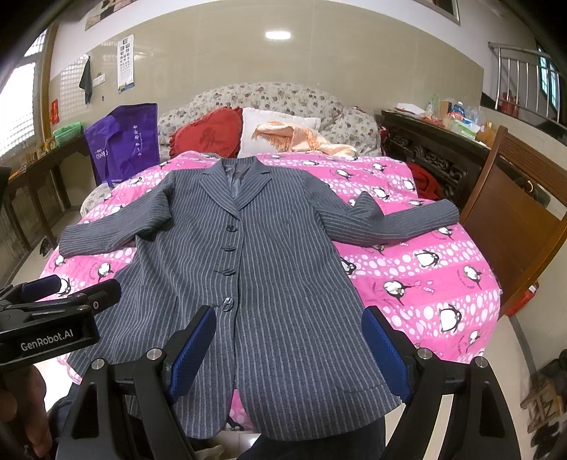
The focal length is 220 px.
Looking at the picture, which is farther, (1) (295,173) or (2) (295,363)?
(1) (295,173)

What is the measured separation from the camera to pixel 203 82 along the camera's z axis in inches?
39.01

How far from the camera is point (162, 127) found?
102.0cm

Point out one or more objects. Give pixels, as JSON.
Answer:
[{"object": "wooden chair", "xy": [510, 226]}]

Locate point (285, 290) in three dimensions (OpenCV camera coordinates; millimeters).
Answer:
(1, 58, 311)

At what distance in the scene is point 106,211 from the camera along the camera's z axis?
47.0 centimetres

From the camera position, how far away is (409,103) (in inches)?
45.42

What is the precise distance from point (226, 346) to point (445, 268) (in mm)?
414

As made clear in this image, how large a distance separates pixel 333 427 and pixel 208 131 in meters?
1.191

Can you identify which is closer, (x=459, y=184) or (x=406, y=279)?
(x=406, y=279)

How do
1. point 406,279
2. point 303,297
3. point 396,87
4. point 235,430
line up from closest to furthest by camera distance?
1. point 235,430
2. point 303,297
3. point 406,279
4. point 396,87

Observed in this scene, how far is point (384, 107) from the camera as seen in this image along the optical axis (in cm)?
118.3

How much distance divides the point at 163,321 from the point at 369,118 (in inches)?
53.89

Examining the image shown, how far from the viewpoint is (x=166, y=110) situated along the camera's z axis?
1.052 m

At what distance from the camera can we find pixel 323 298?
0.294 metres

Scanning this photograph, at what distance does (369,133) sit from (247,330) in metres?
1.237

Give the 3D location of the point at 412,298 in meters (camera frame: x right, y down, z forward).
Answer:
(0.222, 0.083, 0.329)

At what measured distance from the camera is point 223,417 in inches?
6.62
